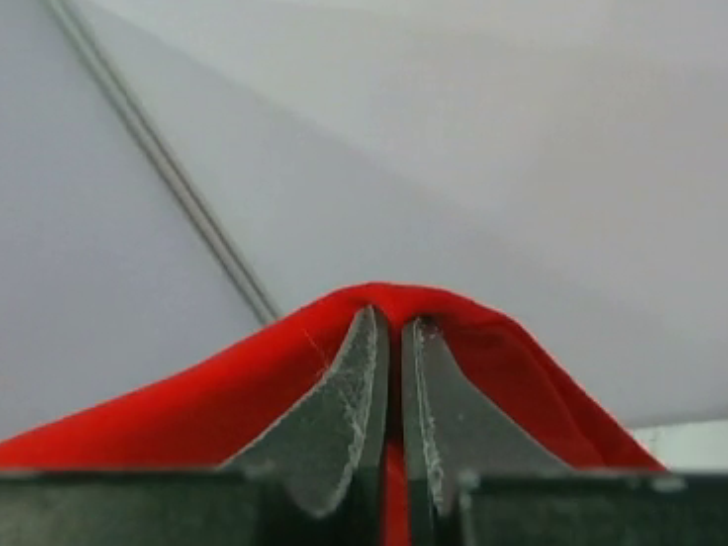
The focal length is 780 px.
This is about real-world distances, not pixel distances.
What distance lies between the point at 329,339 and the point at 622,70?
71.3 cm

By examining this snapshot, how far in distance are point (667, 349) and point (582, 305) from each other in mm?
116

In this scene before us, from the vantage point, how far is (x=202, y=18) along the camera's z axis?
99.3 cm

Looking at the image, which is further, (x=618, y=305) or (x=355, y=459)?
(x=618, y=305)

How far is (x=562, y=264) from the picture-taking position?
37.51 inches

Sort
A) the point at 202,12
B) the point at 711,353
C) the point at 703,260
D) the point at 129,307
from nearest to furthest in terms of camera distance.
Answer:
the point at 703,260, the point at 711,353, the point at 202,12, the point at 129,307

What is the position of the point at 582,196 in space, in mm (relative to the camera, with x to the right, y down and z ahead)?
(255, -89, 886)

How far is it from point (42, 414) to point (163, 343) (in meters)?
0.195

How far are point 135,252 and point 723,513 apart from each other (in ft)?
3.728

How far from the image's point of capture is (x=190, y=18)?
1.001 metres

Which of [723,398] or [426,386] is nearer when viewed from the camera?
[426,386]

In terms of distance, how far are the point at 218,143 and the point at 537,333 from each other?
1.703ft

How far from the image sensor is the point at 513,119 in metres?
0.869

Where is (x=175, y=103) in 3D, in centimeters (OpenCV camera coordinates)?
(-26.8, -24.2, 110.4)

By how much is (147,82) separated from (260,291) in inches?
14.25

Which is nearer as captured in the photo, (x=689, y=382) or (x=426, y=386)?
(x=426, y=386)

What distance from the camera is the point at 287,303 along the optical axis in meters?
1.239

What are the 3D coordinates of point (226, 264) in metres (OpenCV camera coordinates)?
(-0.211, -0.015, 1.212)

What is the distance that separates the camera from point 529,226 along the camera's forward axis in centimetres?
94.3

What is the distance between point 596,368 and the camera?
102.4 cm

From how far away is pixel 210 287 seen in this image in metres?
1.201

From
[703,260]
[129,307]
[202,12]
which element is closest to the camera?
[703,260]

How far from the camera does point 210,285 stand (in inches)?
47.32
